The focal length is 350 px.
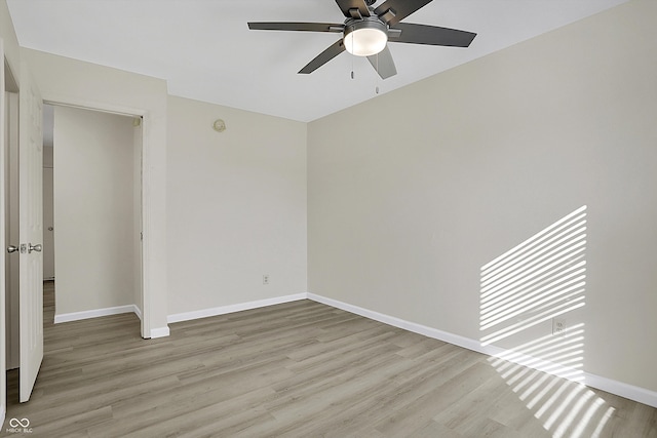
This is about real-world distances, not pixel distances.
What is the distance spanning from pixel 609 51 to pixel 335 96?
239 centimetres

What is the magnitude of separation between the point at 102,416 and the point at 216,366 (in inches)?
32.0

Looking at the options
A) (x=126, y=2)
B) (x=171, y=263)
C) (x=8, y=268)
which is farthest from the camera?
(x=171, y=263)

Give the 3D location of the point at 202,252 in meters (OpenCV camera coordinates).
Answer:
(-1.45, 0.39, 4.04)

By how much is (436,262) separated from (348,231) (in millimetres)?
1270

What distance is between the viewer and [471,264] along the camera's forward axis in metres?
3.06

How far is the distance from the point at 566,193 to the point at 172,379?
3.12 metres

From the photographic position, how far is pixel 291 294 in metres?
4.78

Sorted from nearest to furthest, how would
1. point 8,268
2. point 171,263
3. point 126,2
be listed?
1. point 126,2
2. point 8,268
3. point 171,263

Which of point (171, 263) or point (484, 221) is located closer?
point (484, 221)

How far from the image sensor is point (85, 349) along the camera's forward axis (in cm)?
305

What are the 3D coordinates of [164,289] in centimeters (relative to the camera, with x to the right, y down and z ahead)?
(-159, 69, 340)

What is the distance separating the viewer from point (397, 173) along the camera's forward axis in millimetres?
3695

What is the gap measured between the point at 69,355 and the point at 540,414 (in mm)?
3522

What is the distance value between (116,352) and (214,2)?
112 inches

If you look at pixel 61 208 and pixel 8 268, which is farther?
pixel 61 208

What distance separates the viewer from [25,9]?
2268 millimetres

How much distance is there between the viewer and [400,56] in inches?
115

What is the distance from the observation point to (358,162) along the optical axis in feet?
13.6

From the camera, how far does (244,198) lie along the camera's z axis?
436 cm

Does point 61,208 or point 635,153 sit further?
point 61,208

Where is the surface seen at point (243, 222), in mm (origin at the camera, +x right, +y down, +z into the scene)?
(-1054, 38, 4352)

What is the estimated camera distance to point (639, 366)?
2195mm
